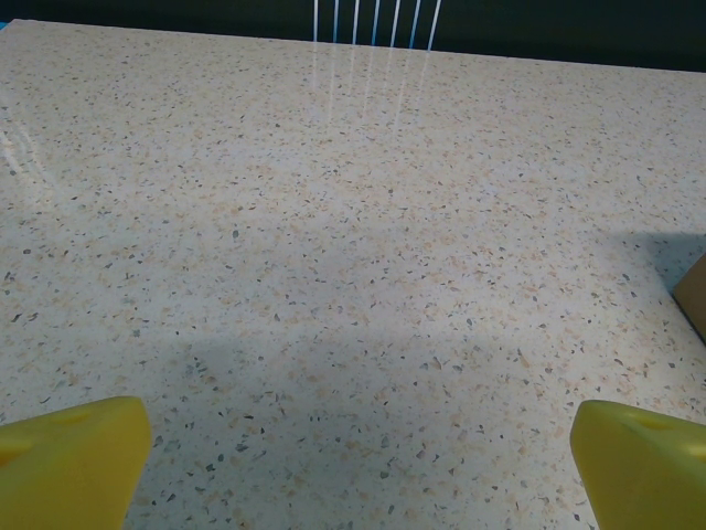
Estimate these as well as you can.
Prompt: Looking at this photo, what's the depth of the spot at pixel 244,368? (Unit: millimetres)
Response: 178 millimetres

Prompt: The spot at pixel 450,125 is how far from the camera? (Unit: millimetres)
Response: 315 millimetres

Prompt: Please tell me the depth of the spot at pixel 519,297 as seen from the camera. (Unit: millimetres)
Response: 215 millimetres

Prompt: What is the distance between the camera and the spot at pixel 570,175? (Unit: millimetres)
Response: 288 millimetres

